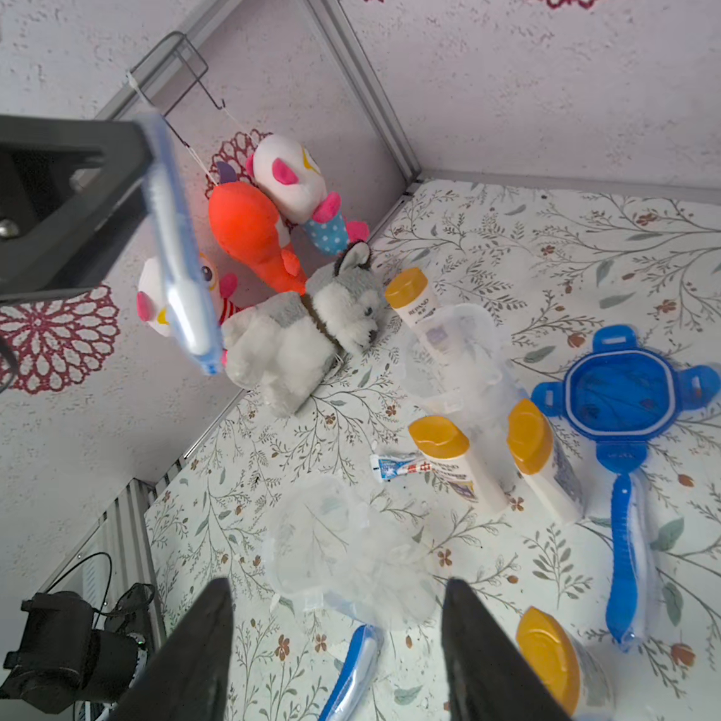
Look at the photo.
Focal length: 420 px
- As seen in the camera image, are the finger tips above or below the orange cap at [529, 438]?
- In the camera image, the finger tips are below the orange cap at [529, 438].
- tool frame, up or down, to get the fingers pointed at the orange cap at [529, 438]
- In the end effector's frame, pointing straight at the orange cap at [529, 438] requires the gripper to move down.
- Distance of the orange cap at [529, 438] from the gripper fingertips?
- Close to 8.0 inches.
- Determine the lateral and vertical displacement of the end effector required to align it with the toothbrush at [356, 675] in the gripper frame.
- 0.6 inches right and 11.2 inches down in the tool frame.
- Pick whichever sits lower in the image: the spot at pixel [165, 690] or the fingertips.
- In the image, the spot at pixel [165, 690] appears lower than the fingertips.
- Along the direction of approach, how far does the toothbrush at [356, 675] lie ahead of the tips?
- The toothbrush at [356, 675] is 5.7 inches ahead.
